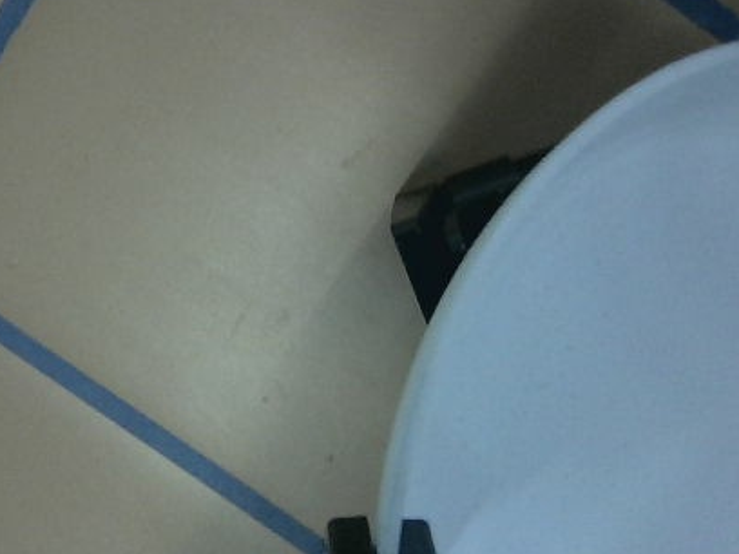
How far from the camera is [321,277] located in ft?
0.989

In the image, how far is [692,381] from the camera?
206 millimetres

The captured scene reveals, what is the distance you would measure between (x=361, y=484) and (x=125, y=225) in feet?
0.428

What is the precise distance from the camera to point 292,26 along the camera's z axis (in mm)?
284

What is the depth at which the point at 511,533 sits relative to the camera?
0.196m

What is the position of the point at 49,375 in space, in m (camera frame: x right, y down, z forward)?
(-0.122, 0.038, 0.314)

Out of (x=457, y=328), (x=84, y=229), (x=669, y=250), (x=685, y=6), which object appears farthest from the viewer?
(x=84, y=229)

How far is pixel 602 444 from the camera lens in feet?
0.659

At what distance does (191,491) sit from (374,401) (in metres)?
0.081

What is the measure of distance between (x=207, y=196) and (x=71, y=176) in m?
0.050

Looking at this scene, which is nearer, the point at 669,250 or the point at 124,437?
the point at 669,250

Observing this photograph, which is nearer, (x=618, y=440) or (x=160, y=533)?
(x=618, y=440)

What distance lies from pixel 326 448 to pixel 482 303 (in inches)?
6.25

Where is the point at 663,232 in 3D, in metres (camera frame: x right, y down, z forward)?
(0.064, -0.010, 0.188)

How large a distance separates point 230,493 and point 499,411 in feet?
0.546

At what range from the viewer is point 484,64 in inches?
11.17

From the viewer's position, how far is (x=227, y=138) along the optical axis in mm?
293

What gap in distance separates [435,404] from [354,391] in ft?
0.460

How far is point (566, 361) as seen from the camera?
19.0 cm

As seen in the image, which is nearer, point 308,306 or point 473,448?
point 473,448

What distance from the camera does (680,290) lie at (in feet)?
0.642

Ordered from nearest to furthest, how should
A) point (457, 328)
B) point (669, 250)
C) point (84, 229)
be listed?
point (457, 328) → point (669, 250) → point (84, 229)

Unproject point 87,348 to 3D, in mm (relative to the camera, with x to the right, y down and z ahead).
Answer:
(-106, 27, 311)
